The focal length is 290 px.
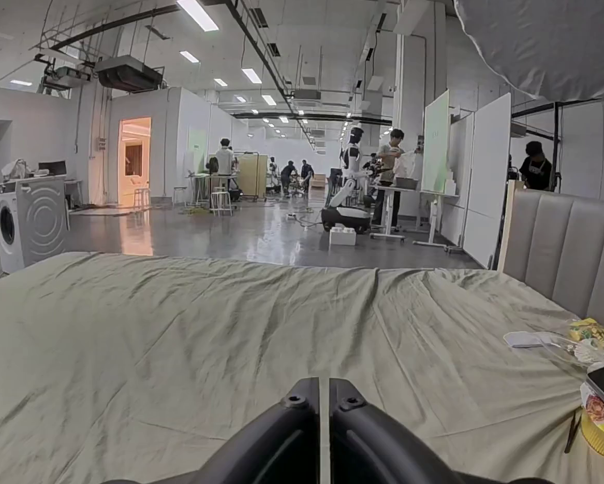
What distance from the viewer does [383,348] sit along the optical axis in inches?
21.18

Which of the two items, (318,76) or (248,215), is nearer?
(248,215)

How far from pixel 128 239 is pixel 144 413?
4.09 meters

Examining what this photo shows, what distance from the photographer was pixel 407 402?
0.38 m

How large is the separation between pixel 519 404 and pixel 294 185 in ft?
23.14

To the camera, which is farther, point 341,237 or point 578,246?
point 341,237

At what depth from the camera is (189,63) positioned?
6.61 meters

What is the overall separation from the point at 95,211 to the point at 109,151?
1752 millimetres

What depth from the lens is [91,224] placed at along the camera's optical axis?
15.448ft

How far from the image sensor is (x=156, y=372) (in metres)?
0.43

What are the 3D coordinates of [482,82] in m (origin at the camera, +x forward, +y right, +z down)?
(5.686, 4.349, -4.045)

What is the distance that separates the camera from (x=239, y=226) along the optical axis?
15.570ft

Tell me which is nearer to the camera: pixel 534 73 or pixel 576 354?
pixel 576 354

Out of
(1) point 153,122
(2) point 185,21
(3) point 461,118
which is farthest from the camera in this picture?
(1) point 153,122

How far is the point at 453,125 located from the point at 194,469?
4565 mm

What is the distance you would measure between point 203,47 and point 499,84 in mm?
7554

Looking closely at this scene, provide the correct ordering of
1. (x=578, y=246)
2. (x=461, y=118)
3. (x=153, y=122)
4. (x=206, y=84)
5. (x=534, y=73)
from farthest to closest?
(x=206, y=84)
(x=153, y=122)
(x=461, y=118)
(x=534, y=73)
(x=578, y=246)

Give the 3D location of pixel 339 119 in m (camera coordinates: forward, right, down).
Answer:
(7.056, 0.907, -3.111)

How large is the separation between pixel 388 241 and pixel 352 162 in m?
1.23

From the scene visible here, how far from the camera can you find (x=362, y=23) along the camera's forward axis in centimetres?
553.7

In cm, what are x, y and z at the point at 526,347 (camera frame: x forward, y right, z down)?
(48.6, 48.7, 22.8)

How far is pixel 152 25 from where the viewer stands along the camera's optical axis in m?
5.17

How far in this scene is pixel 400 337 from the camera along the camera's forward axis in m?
0.58
